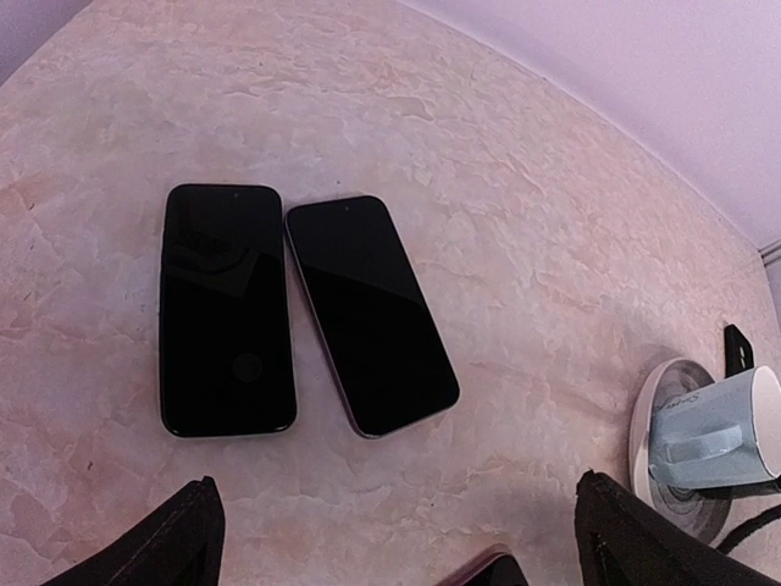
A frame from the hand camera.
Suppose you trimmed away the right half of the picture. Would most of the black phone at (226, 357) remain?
yes
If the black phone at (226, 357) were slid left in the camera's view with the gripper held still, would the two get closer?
no
